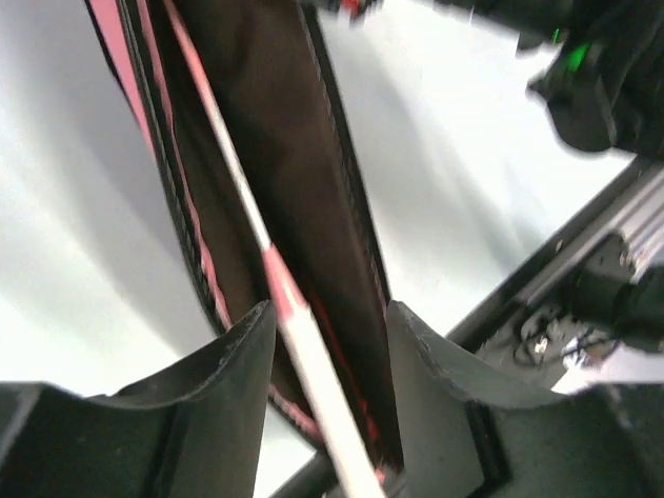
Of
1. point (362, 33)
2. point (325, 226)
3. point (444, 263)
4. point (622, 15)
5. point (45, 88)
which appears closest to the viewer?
point (622, 15)

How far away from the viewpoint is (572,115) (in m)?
0.207

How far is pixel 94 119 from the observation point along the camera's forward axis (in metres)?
0.315

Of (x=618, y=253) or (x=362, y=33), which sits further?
(x=618, y=253)

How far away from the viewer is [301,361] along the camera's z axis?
26.7 centimetres

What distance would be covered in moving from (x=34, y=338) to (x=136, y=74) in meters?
0.236

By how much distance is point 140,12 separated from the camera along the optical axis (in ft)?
0.607

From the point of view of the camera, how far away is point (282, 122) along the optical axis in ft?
0.781

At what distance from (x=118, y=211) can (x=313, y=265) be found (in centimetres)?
16.9

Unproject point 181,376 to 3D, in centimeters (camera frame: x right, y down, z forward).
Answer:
(-3.0, 2.6, 8.2)

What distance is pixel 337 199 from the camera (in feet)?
0.800

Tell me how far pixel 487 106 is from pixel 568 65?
0.261m

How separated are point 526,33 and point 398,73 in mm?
202

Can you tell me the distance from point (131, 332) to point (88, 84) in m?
0.195

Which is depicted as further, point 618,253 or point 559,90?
point 618,253

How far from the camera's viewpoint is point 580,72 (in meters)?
0.191

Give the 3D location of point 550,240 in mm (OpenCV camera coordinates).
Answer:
(265, -10, 494)

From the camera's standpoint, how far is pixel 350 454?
11.21 inches

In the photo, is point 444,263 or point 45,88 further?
point 444,263

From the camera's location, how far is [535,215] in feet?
1.571

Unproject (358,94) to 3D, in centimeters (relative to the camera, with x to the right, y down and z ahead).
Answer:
(2.5, -14.5, 38.9)

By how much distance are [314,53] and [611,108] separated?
0.148m

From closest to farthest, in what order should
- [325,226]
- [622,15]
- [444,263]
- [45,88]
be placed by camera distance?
1. [622,15]
2. [325,226]
3. [45,88]
4. [444,263]
